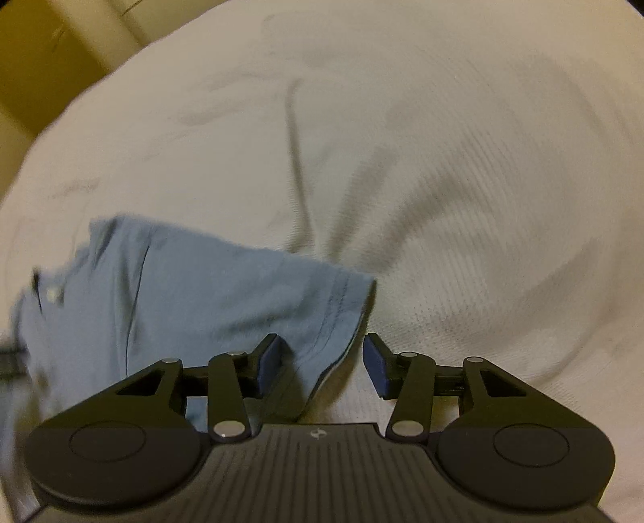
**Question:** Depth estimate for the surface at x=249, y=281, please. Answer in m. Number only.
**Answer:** 0.149

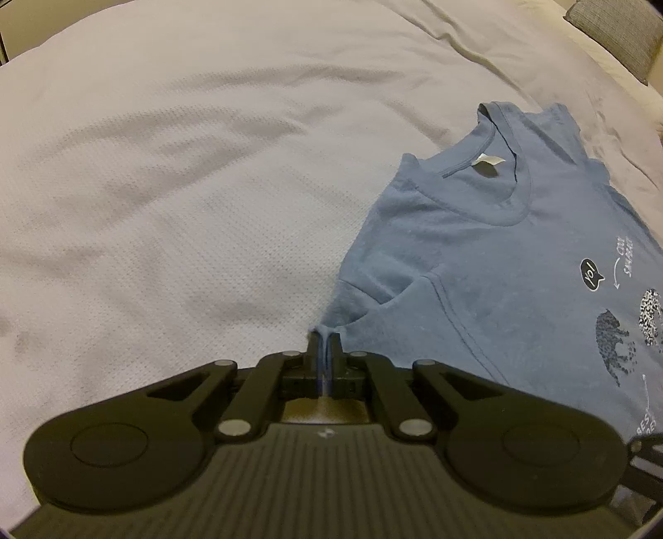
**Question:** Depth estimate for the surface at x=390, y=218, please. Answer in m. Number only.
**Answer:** 0.202

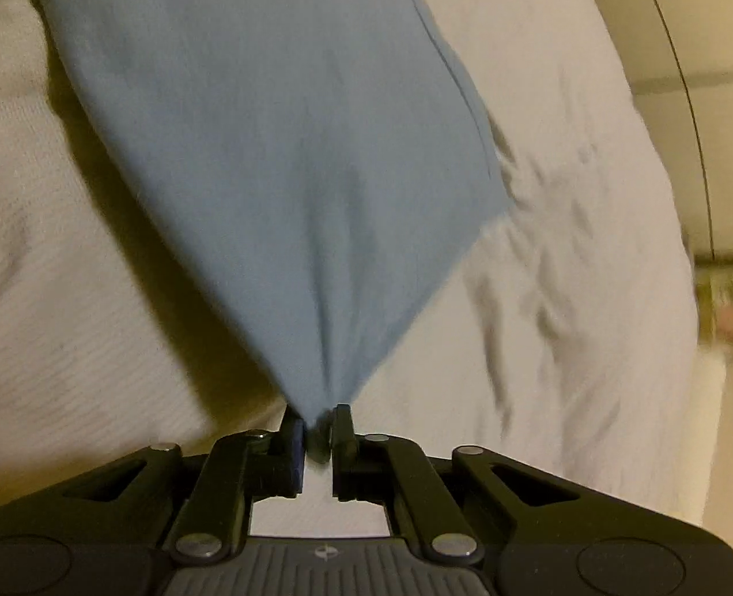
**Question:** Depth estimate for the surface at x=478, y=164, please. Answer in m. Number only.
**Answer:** 0.247

